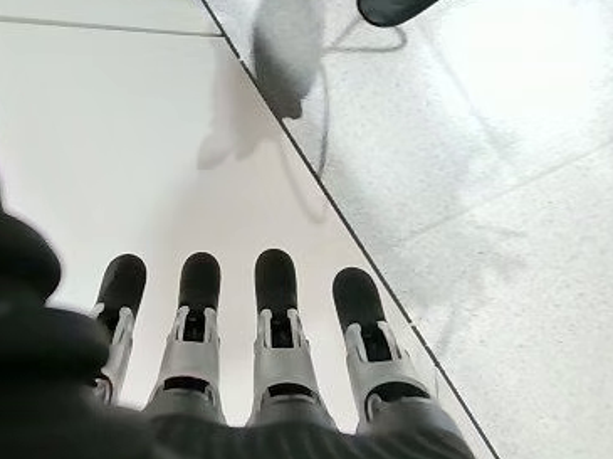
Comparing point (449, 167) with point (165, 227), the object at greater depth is point (449, 167).
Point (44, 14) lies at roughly 10.0 inches from the camera.
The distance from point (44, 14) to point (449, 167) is 18.4 inches.
